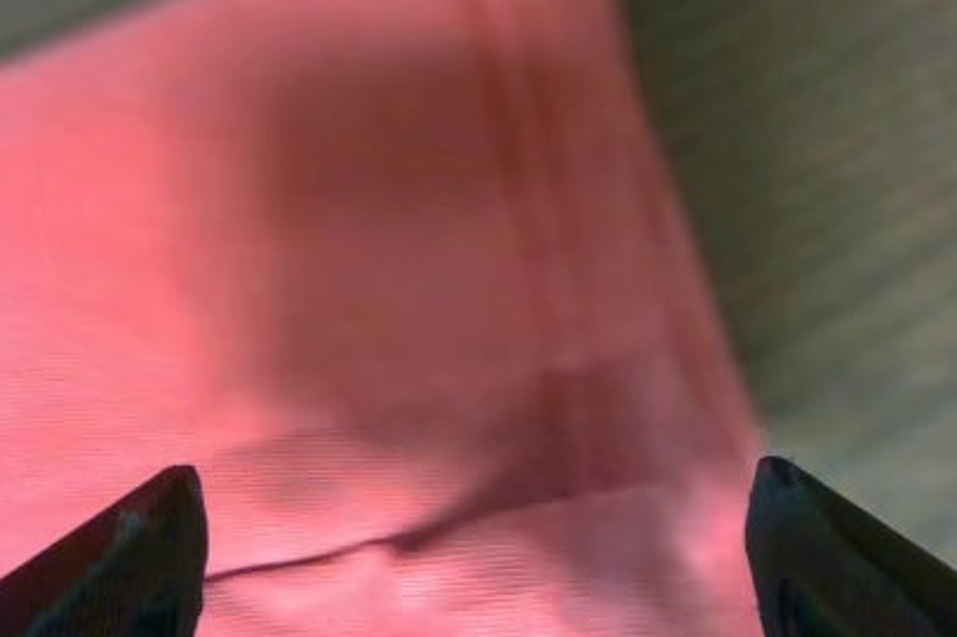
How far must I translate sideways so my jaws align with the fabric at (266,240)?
Left: 3.5cm.
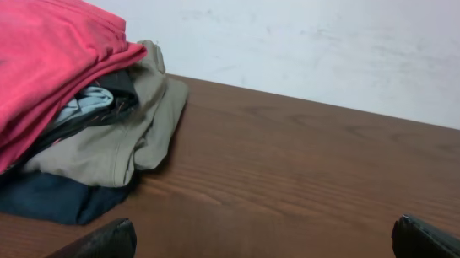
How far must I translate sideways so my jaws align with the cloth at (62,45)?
Left: 21.6cm.
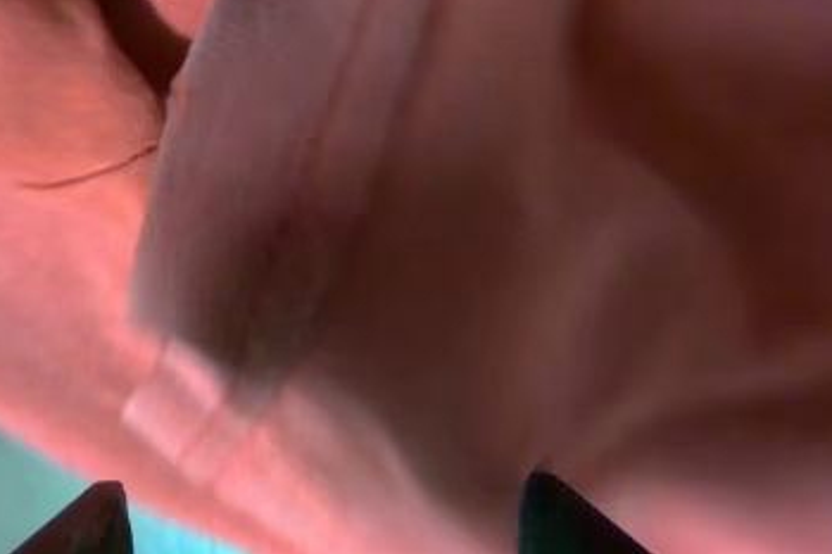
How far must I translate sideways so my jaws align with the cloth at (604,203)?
Right: 4.0cm.
